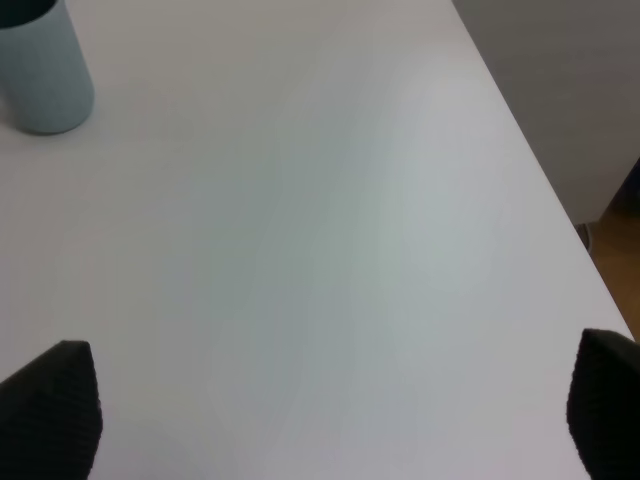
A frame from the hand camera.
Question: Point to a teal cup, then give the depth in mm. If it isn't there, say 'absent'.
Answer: (x=42, y=65), 414 mm

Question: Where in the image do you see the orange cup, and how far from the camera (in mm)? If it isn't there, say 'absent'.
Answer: absent

